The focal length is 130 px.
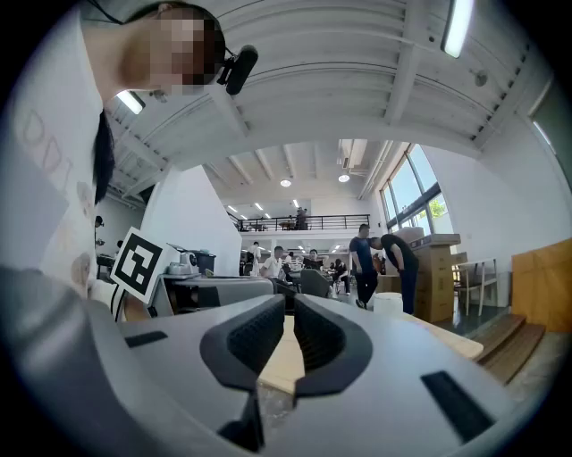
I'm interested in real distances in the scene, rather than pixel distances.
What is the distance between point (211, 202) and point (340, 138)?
3573 mm

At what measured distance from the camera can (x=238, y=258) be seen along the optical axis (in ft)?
16.85

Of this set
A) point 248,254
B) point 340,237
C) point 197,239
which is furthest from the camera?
point 340,237

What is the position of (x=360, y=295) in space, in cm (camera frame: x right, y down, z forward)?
(133.8, 127.3, 218.9)

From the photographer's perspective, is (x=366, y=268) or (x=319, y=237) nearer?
(x=366, y=268)

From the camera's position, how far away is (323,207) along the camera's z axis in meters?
6.97

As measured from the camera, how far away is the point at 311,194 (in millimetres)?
7112

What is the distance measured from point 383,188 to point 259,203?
6.34 meters

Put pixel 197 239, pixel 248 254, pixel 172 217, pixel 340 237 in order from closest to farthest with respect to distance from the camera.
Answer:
pixel 172 217 → pixel 197 239 → pixel 248 254 → pixel 340 237

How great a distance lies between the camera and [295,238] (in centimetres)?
670.2

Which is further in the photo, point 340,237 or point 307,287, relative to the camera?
point 340,237

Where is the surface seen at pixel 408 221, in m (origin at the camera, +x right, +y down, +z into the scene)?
(3.788, -0.187, 3.434)

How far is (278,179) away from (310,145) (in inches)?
118.87

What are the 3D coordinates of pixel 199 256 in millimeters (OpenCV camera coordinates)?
(-2018, 658, 2711)

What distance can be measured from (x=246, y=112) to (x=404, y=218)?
16.339ft

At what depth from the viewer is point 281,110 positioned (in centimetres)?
129.6

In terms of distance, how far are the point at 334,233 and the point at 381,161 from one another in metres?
3.75

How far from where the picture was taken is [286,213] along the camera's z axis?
305.14 inches

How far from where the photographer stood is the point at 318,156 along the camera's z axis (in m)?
5.72

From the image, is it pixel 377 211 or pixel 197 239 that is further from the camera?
pixel 377 211

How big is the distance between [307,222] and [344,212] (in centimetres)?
196.6

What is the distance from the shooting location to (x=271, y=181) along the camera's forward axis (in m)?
7.73

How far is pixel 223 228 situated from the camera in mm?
4213
